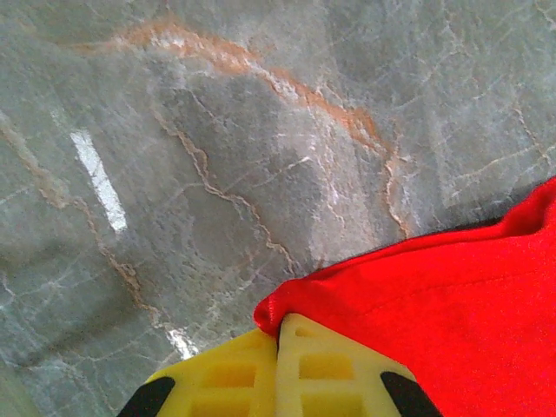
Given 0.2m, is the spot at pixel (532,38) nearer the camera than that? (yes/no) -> Yes
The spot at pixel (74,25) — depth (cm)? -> Roughly 7.7cm.
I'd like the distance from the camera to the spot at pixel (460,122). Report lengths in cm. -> It's 9.6cm away.
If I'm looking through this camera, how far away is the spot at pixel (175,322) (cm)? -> 9.8cm from the camera.
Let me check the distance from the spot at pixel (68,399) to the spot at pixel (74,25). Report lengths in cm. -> Straight line: 10.1cm.
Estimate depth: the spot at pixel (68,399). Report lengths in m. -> Roughly 0.099m from the viewpoint.
